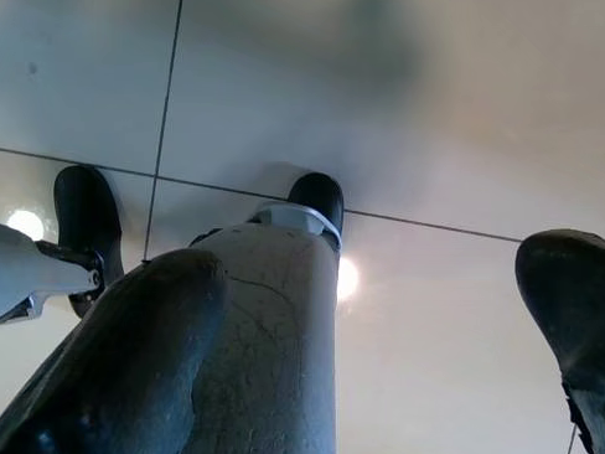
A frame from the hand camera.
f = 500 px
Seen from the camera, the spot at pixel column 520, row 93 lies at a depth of 554 millimeters.
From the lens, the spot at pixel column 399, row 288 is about 592 millimeters away.
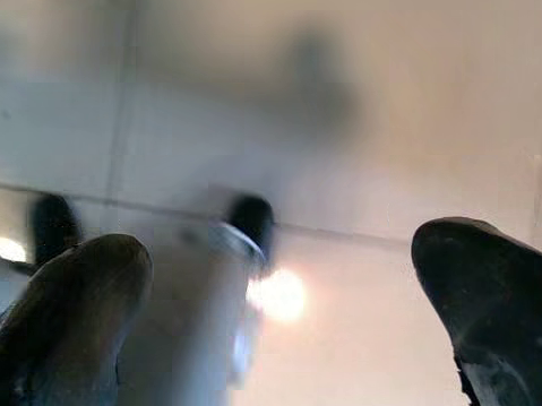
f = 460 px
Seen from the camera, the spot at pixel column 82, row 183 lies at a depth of 594 millimeters.
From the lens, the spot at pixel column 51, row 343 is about 63 millimeters away.
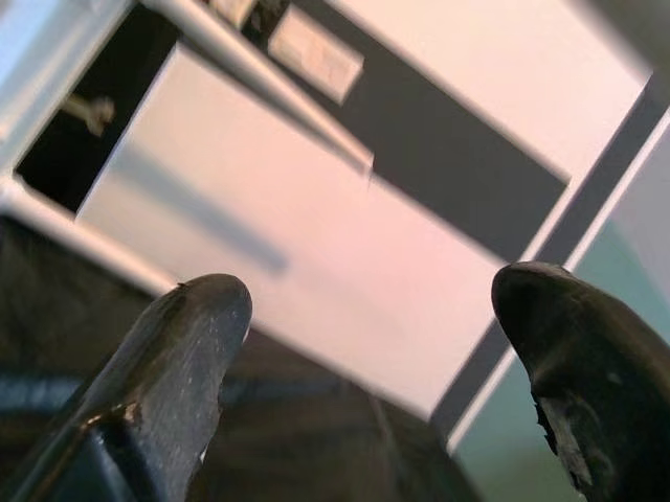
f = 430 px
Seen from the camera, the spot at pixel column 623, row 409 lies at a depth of 62 millimeters.
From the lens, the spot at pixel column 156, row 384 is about 61 millimeters away.
